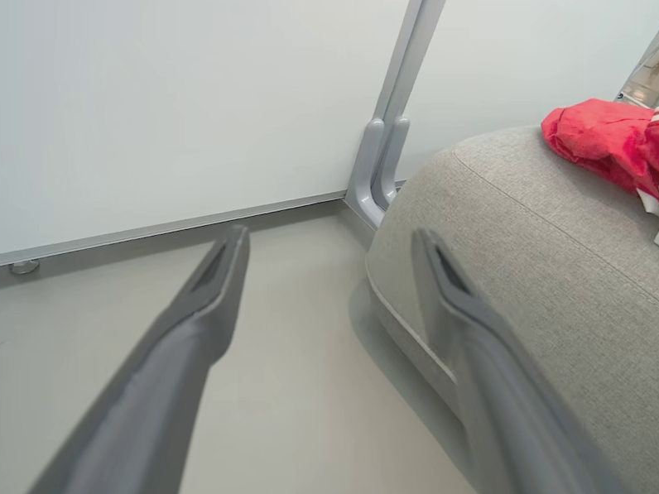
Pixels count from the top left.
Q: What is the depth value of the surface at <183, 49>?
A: 458 mm
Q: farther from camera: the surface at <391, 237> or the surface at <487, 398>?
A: the surface at <391, 237>
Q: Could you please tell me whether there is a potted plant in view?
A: No, there is no potted plant in view.
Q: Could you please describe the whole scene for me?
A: Two grey gripper fingers reach in over a smooth, pale grey floor, with white panels and grey metal supports behind. On the right is a rounded piece of furniture covered in grey fabric, with something red and crumpled resting on top of it.
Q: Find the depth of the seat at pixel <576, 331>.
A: 361 mm
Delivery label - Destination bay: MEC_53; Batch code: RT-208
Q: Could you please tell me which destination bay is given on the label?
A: Bay MEC_53
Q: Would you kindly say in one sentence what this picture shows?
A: It shows a gripper's view of a plain indoor floor beside white panels and a rounded, fabric-covered piece of furniture.
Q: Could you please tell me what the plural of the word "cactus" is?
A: The plural of "cactus" is "cacti" or "cactuses".
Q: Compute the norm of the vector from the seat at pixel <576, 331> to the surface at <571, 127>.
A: 219 mm
